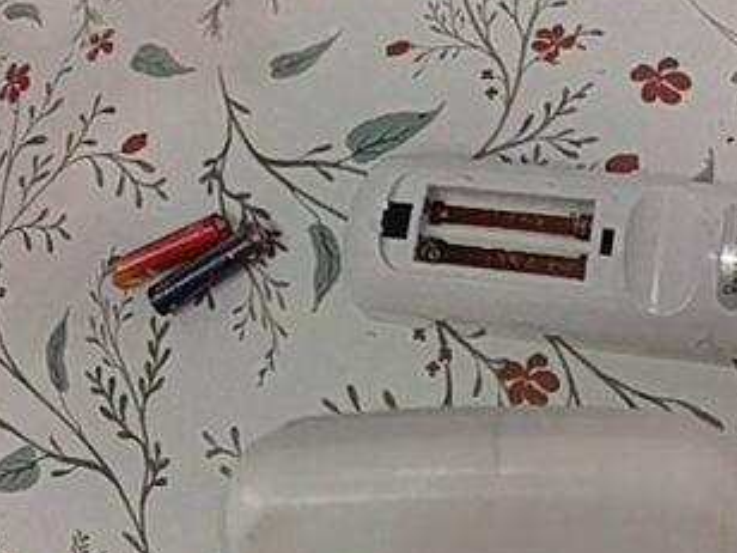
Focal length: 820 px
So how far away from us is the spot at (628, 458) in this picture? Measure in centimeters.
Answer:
7 cm.
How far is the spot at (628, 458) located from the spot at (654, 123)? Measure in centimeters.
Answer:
18 cm.
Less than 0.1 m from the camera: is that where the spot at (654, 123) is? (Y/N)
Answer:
N.
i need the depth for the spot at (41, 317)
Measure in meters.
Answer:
0.28 m.
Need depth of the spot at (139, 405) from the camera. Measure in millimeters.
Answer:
255 mm.
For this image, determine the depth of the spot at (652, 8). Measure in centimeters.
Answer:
23 cm.
